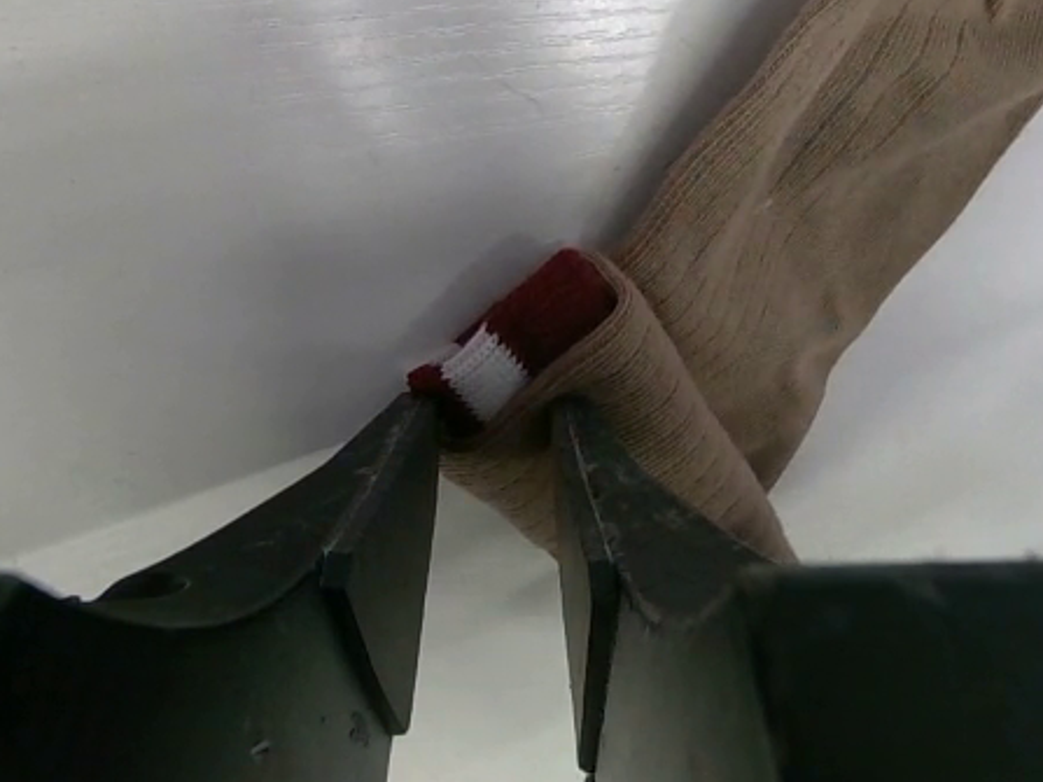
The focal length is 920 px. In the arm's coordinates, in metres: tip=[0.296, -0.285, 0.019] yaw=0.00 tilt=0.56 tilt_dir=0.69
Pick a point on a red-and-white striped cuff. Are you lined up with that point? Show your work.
Red-and-white striped cuff: at (563, 299)
Going straight down, the gripper lands at: (491, 411)
Gap right in the picture: about 0.014 m
Gap up in the picture: about 0.017 m
Picture right, in the arm's axes = (cos(yaw), sin(yaw)) = (cos(0.00), sin(0.00)) = (1.000, 0.000)
Picture up, in the arm's axes = (-sin(yaw), cos(yaw)) = (0.000, 1.000)
Move = gap right * picture right + gap up * picture up = 0.014 * (1.000, 0.000) + 0.017 * (0.000, 1.000) = (0.014, 0.017) m
New position = tip + move = (0.296, -0.285) + (0.014, 0.017) = (0.310, -0.268) m
Distance to move = sqrt(0.014^2 + 0.017^2) = 0.022 m
Lined up (within 0.02 m)? 0.022 >= 0.02, so no
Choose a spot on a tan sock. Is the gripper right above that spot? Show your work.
Tan sock: at (771, 241)
Going straight down, the gripper lands at: (491, 411)
Gap right in the picture: about 0.057 m
Gap up in the picture: about 0.017 m
Picture right, in the arm's axes = (cos(yaw), sin(yaw)) = (cos(0.00), sin(0.00)) = (1.000, 0.000)
Picture up, in the arm's axes = (-sin(yaw), cos(yaw)) = (0.000, 1.000)
Move = gap right * picture right + gap up * picture up = 0.057 * (1.000, 0.000) + 0.017 * (0.000, 1.000) = (0.057, 0.017) m
New position = tip + move = (0.296, -0.285) + (0.057, 0.017) = (0.353, -0.268) m
Distance to move = sqrt(0.057^2 + 0.017^2) = 0.059 m
Lined up (within 0.02 m)? 0.059 >= 0.02, so no
